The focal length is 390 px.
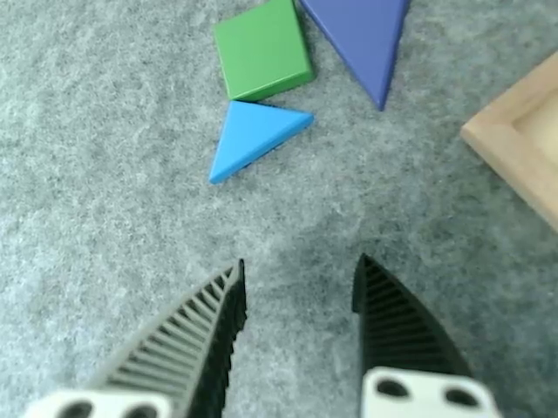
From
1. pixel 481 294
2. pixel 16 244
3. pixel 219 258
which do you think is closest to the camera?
pixel 481 294

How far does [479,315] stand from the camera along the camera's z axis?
12.8 cm

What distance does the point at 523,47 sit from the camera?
138mm

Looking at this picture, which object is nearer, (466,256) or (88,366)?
(466,256)

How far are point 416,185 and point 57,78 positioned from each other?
16.8 centimetres

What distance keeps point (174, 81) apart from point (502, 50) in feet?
0.419

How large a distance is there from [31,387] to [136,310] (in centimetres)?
5.6

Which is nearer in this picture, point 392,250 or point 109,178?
point 392,250

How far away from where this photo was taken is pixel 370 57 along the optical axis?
14.3cm

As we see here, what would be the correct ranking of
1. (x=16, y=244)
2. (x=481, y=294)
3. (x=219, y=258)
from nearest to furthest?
1. (x=481, y=294)
2. (x=219, y=258)
3. (x=16, y=244)

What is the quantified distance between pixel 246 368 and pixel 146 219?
0.072 m

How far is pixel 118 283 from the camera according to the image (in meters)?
0.160

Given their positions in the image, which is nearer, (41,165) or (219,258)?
(219,258)

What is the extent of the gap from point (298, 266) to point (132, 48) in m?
0.124

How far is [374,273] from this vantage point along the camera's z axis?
115 mm

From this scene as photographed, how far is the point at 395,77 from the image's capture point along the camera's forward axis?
0.147 meters

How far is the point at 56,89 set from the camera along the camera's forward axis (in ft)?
0.607

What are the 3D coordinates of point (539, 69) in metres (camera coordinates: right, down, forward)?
(0.086, -0.047, 0.131)

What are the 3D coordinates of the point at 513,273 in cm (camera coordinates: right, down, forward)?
(7.6, 2.0, 12.7)

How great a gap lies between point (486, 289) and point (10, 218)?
19.7cm

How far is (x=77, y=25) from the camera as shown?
0.188 metres

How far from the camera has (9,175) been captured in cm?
18.3

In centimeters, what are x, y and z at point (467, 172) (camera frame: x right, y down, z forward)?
(6.5, -1.3, 13.6)
